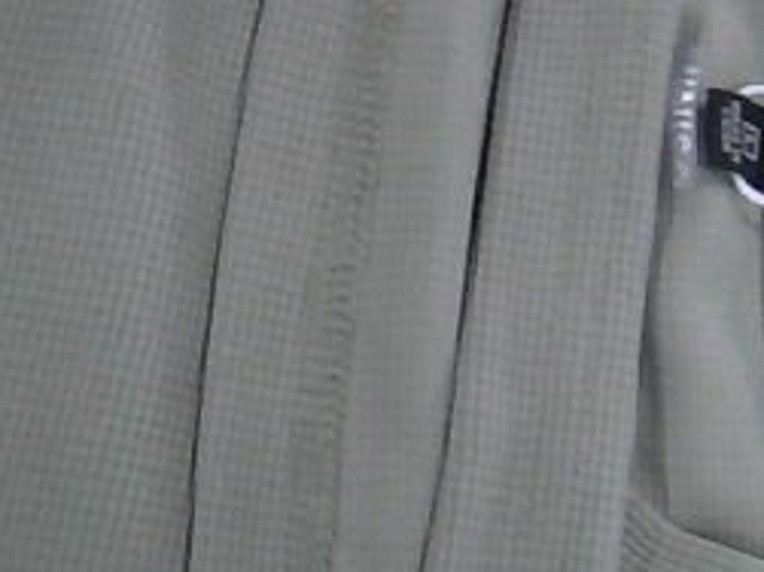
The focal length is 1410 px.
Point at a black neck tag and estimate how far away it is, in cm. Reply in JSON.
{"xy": [741, 132], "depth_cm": 23.4}
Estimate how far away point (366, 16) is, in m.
0.231
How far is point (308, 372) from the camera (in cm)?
22.0
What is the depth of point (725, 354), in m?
0.228
